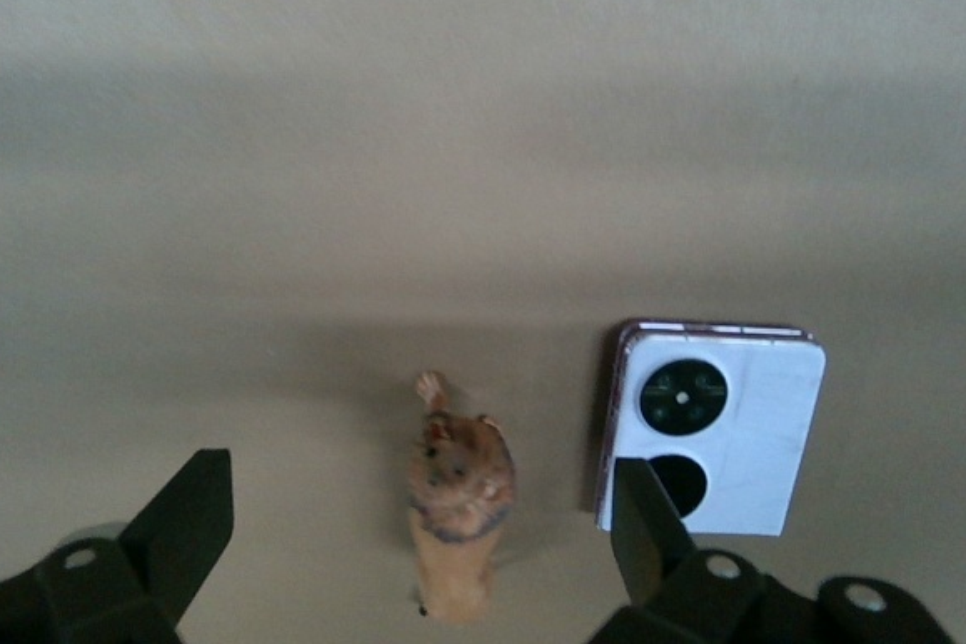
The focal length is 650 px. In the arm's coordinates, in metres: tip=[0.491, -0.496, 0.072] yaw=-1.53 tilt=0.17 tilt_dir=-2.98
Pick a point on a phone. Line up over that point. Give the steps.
Phone: at (711, 429)
Where the gripper would land: (425, 463)
Error right in the image ~ 0.101 m
Error up in the image ~ -0.021 m, ignoring height (the point only appears above the landing spot because of the viewpoint)
Image right, in the arm's axes = (cos(yaw), sin(yaw)) = (cos(-1.53), sin(-1.53)) = (0.041, -0.999)
Image up, in the arm's axes = (-sin(yaw), cos(yaw)) = (0.999, 0.041)
Move = error right * image right + error up * image up = 0.101 * (0.041, -0.999) + (-0.021) * (0.999, 0.041) = (-0.017, -0.102) m
New position = tip + move = (0.491, -0.496) + (-0.017, -0.102) = (0.474, -0.598) m
Distance to move = sqrt((-0.017)**2 + (-0.102)**2) = 0.103 m
Lined up already (within 0.02 m)? 0.103 >= 0.02, so no
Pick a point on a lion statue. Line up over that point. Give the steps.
Lion statue: at (459, 511)
Where the gripper would land: (425, 463)
Error right in the image ~ 0.010 m
Error up in the image ~ -0.012 m
Image right, in the arm's axes = (cos(yaw), sin(yaw)) = (cos(-1.53), sin(-1.53)) = (0.041, -0.999)
Image up, in the arm's axes = (-sin(yaw), cos(yaw)) = (0.999, 0.041)
Move = error right * image right + error up * image up = 0.010 * (0.041, -0.999) + (-0.012) * (0.999, 0.041) = (-0.012, -0.010) m
New position = tip + move = (0.491, -0.496) + (-0.012, -0.010) = (0.479, -0.506) m
Distance to move = sqrt((-0.012)**2 + (-0.010)**2) = 0.016 m
Lined up already (within 0.02 m)? 0.016 < 0.02, so yes
